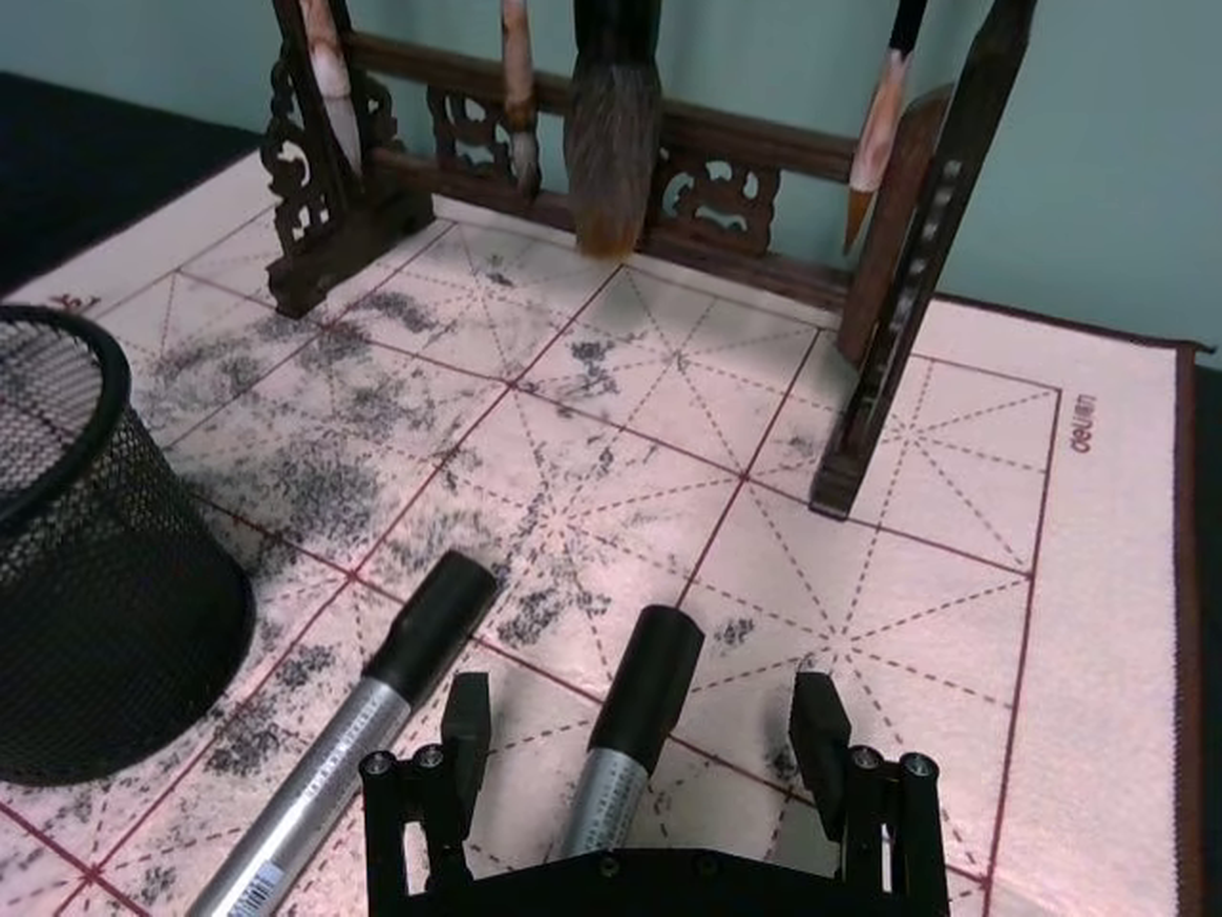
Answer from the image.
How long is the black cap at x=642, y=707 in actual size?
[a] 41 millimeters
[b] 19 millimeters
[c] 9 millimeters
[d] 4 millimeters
a
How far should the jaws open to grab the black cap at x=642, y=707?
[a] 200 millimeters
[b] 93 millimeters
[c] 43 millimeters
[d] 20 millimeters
d
